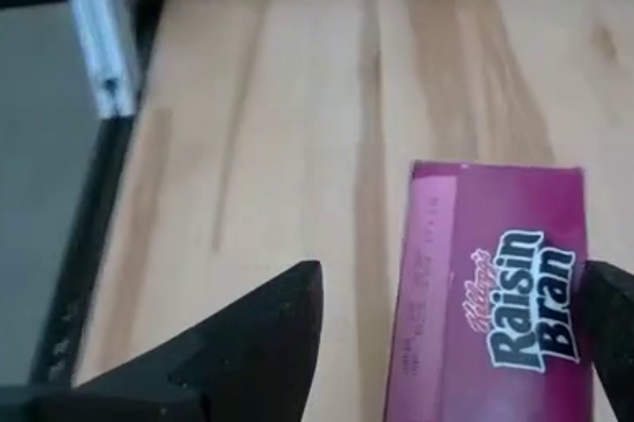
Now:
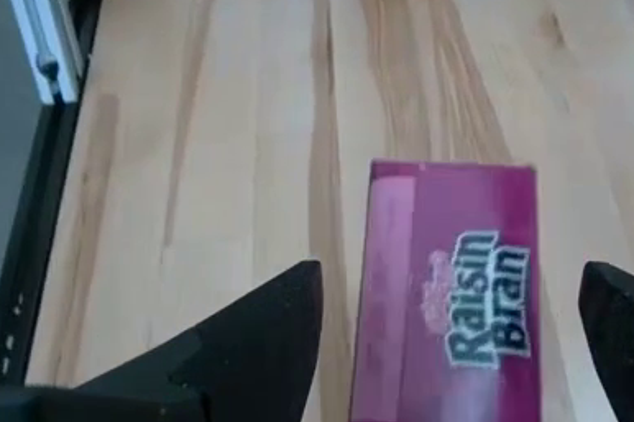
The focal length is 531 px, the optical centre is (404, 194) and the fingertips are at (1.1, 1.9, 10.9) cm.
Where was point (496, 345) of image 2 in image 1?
[542, 347]
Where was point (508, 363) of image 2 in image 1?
[554, 367]
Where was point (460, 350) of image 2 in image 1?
[503, 351]
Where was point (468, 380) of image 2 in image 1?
[512, 383]
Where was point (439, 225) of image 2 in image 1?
[481, 224]
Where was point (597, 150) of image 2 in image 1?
out of view
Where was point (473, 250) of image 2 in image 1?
[517, 249]
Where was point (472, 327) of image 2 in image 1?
[516, 328]
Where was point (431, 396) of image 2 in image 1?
[472, 398]
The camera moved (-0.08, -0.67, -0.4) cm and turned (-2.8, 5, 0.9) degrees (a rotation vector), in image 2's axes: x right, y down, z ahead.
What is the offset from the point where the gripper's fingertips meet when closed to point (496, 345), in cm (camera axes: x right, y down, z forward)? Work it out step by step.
Match in image 1: (542, 347)
Lens distortion: small
With the camera's turn undone = (542, 347) rotated by (2.8, -5, -0.9) degrees = (494, 315)
Disparity in y = 315 - 345 = -30 px
Pixels from centre = 315 - 194 = 121 px
Depth = (focal length · move down - pixels from centre · move ahead) / disparity = (531 · (-0.67) - 121 · (-0.4)) / (-30) = (-355.77 - (-48.4)) / (-30) = -307.37 / (-30) = 10.2 cm
Right of the camera = (x - centre x) · depth / focal length = (496 - 404) · 10.2 / 531 = 1.8 cm
Down from the camera = (y - centre y) · depth / focal length = (345 - 194) · 10.2 / 531 = 2.9 cm
From the fingertips = (right, down, depth) - fingertips = (1.8, 2.9, 10.2) - (1.1, 1.9, 10.9) = (0.7, 1.0, -0.7) cm
If I closed now, would that point be between the fingertips? yes
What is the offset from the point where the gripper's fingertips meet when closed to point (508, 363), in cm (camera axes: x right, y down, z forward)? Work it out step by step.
Match in image 1: (554, 367)
Lens distortion: small
With the camera's turn undone = (554, 367) rotated by (2.8, -5, -0.9) degrees = (506, 334)
Disparity in y = 334 - 363 = -29 px
Pixels from centre = 334 - 194 = 140 px
Depth = (focal length · move down - pixels from centre · move ahead) / disparity = (531 · (-0.67) - 140 · (-0.4)) / (-29) = (-355.77 - (-56)) / (-29) = -299.77 / (-29) = 10.3 cm
Right of the camera = (x - centre x) · depth / focal length = (508 - 404) · 10.3 / 531 = 2.0 cm
Down from the camera = (y - centre y) · depth / focal length = (363 - 194) · 10.3 / 531 = 3.3 cm
From the fingertips = (right, down, depth) - fingertips = (2.0, 3.3, 10.3) - (1.1, 1.9, 10.9) = (0.9, 1.4, -0.6) cm
If I closed now, would that point be between the fingertips? maybe
